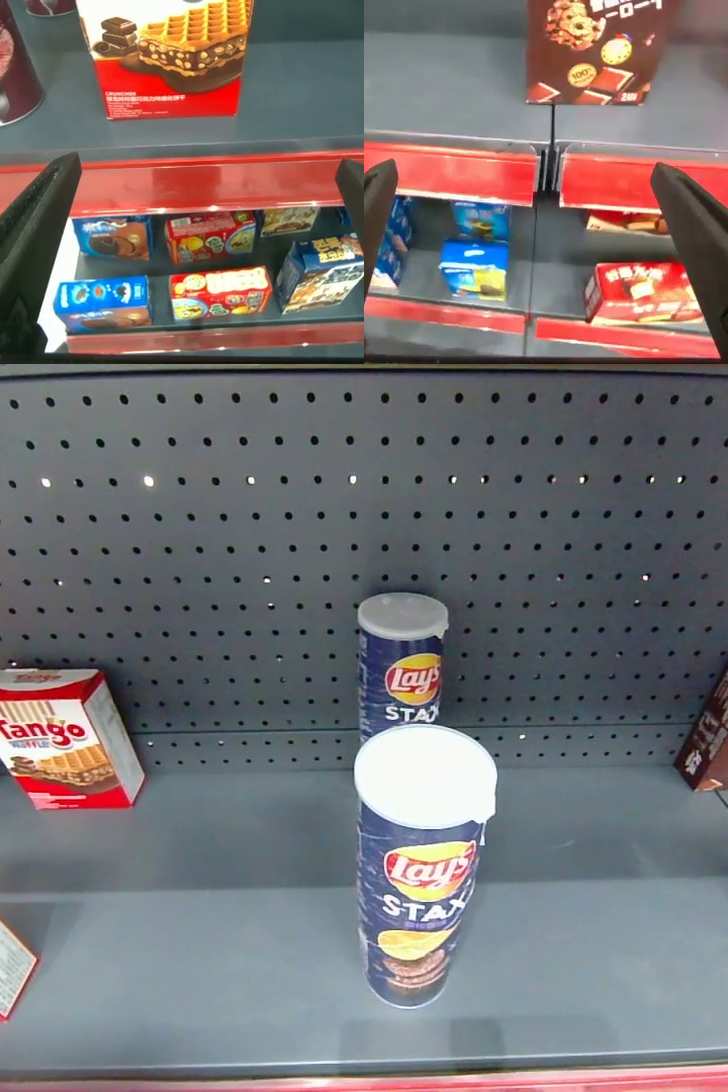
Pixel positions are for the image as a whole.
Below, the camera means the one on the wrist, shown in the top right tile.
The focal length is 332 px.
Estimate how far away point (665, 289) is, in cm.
45.8
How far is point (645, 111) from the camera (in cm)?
24.7
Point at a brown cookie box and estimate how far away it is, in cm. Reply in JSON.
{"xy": [590, 51], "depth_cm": 21.8}
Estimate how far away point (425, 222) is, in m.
0.66
